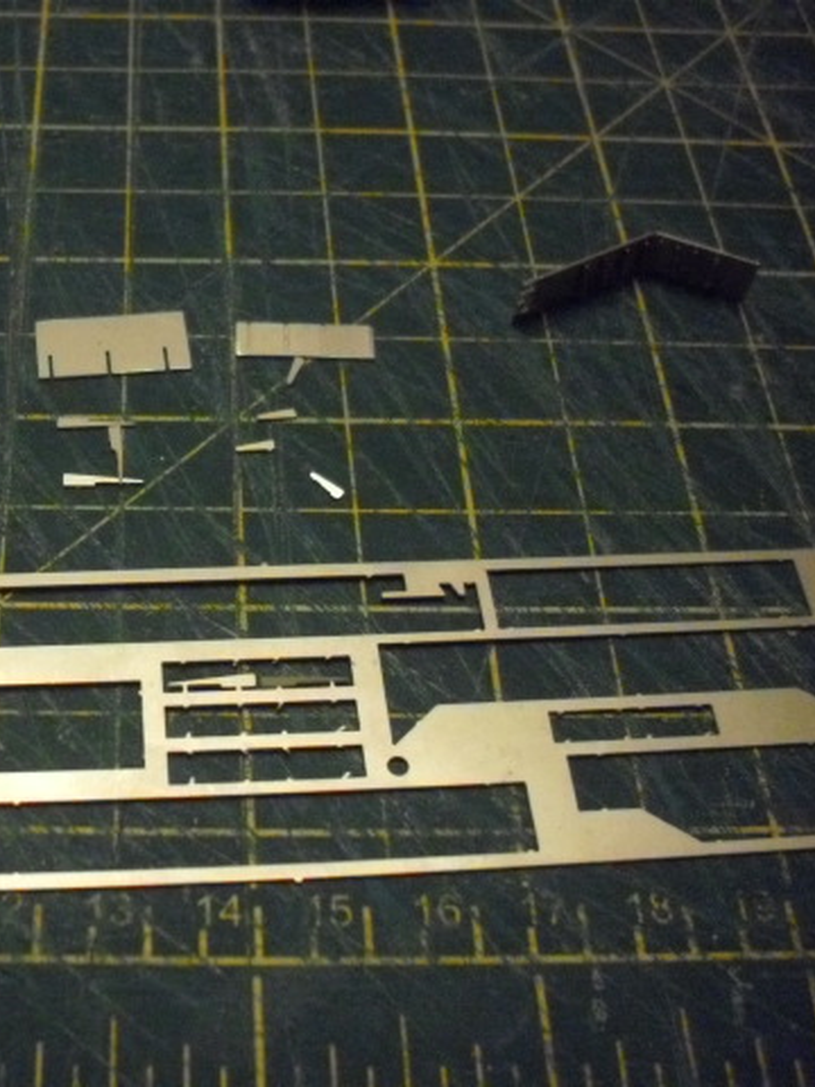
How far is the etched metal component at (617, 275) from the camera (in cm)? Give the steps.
Endpoints: (522, 291), (758, 269)
Real size: about 2.9 cm
Size in the image = sqrt((758 - 522)^2 + (291 - 269)^2) = 237 px
Focal length: about 1590 px
Distance from the camera = focal length * real size / size in the image = 1590 * 2.9 / 237 = 19.5 cm
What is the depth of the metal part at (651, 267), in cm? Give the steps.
Endpoints: (524, 289), (758, 267)
Real size: about 2.8 cm
Size in the image = sqrt((758 - 524)^2 + (289 - 267)^2) = 235 px
Distance from the camera = focal length * real size / size in the image = 1590 * 2.8 / 235 = 18.9 cm
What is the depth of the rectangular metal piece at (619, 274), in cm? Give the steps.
Endpoints: (521, 294), (758, 271)
Real size: about 2.9 cm
Size in the image = sqrt((758 - 521)^2 + (294 - 271)^2) = 238 px
Distance from the camera = focal length * real size / size in the image = 1590 * 2.9 / 238 = 19.4 cm
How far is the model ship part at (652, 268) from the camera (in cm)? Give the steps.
Endpoints: (524, 288), (758, 266)
Real size: about 2.8 cm
Size in the image = sqrt((758 - 524)^2 + (288 - 266)^2) = 235 px
Distance from the camera = focal length * real size / size in the image = 1590 * 2.8 / 235 = 18.9 cm
